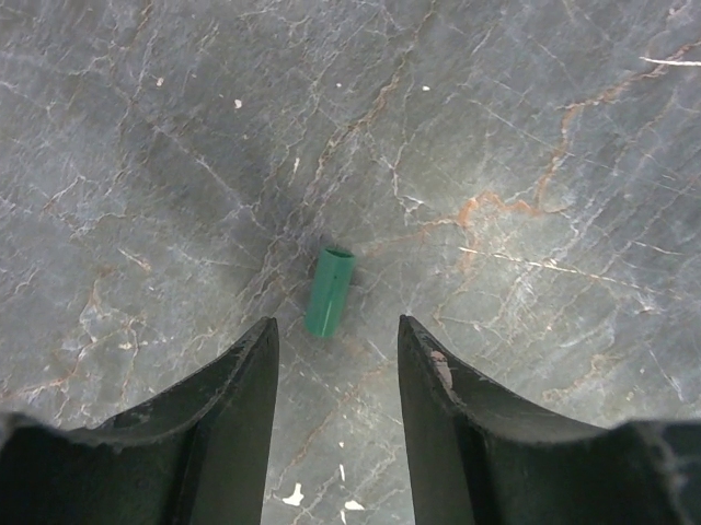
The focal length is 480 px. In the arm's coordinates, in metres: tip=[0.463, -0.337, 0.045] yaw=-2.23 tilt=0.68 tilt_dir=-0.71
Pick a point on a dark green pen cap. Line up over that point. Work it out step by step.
Dark green pen cap: pixel (334, 261)
Going straight down, the gripper lands at: (335, 305)
Error right in the image ~ 0.001 m
Error up in the image ~ 0.016 m
Image right, in the arm's axes = (cos(yaw), sin(yaw)) = (cos(-2.23), sin(-2.23)) = (-0.612, -0.790)
Image up, in the arm's axes = (-sin(yaw), cos(yaw)) = (0.790, -0.612)
Move = error right * image right + error up * image up = 0.001 * (-0.612, -0.790) + 0.016 * (0.790, -0.612) = (0.012, -0.011) m
Goal = tip + move = (0.463, -0.337) + (0.012, -0.011) = (0.475, -0.348) m
Length of the move = sqrt(0.012**2 + (-0.011)**2) = 0.016 m
Lined up already (within 0.02 m)? 0.016 < 0.02, so yes
